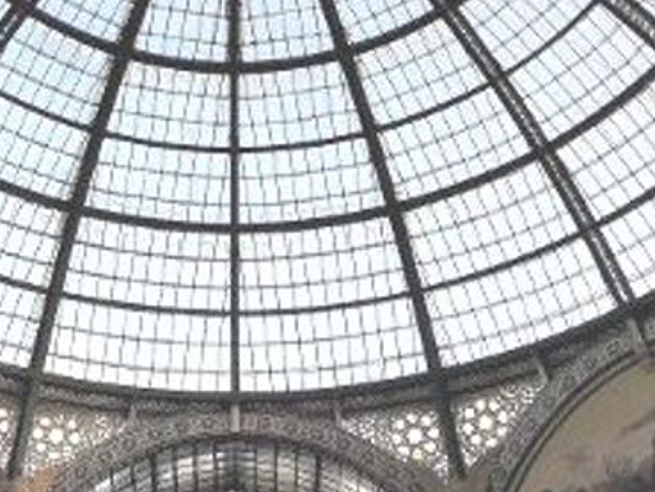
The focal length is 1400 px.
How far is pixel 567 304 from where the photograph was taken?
123 feet

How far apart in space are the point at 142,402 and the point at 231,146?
759cm

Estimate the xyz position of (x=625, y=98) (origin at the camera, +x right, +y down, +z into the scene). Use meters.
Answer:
(7.71, -3.83, 36.87)

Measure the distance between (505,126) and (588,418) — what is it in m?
8.35

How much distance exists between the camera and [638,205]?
1455 inches

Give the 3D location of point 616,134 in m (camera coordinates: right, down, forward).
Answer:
(7.55, -2.94, 37.23)

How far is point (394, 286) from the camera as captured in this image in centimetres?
3941

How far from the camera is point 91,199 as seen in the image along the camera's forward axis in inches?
1526

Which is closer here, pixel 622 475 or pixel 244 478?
pixel 622 475

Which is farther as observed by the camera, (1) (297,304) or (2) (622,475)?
(1) (297,304)

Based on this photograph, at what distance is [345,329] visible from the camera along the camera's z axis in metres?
39.6

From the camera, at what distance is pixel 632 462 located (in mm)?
33122

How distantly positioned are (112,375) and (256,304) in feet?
15.2

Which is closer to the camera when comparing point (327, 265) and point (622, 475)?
point (622, 475)

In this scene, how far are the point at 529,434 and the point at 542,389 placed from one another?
1.41 meters

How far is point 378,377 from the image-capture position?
38688 millimetres

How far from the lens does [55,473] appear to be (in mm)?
36071

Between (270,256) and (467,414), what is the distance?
7370mm

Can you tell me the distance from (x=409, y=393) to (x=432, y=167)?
623cm

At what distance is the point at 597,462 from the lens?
3383 cm

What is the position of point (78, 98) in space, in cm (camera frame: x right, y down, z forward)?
(-682, -404, 3804)
